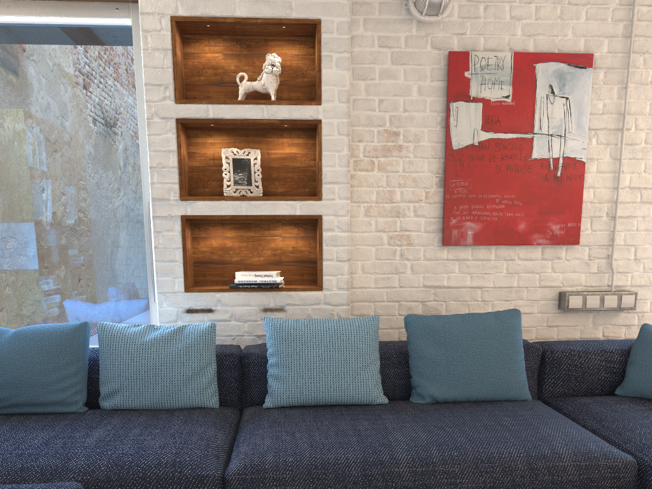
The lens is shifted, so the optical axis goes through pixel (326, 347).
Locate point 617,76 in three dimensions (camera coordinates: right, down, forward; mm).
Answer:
(1502, -1402, 2862)

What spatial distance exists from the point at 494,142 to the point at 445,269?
2.24 ft

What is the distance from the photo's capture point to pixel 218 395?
100 inches

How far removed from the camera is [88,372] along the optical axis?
2.49 m

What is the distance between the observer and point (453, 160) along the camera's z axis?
9.36 ft

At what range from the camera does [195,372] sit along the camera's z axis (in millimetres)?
2393

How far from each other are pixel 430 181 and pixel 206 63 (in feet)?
4.12

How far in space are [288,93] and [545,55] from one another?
1304mm

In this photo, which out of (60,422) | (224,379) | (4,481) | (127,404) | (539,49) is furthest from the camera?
(539,49)

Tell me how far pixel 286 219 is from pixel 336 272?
0.37 metres

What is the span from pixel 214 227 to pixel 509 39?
1765mm

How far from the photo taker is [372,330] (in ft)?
8.09

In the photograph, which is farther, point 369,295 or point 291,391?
point 369,295

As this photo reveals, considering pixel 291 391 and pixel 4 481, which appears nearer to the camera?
pixel 4 481

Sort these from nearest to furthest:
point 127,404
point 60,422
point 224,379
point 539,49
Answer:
1. point 60,422
2. point 127,404
3. point 224,379
4. point 539,49

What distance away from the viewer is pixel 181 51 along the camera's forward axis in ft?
8.77

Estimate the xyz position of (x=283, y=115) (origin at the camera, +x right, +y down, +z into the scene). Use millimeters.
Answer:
(-203, -1099, 2624)

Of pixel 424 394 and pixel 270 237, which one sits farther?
pixel 270 237

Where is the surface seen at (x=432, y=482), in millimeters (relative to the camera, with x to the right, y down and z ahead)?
(354, 448, 1851)

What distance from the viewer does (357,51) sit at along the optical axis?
2.76m

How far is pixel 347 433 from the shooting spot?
2.06 metres

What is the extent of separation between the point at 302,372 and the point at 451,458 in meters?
0.77

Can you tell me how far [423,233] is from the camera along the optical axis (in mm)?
2943
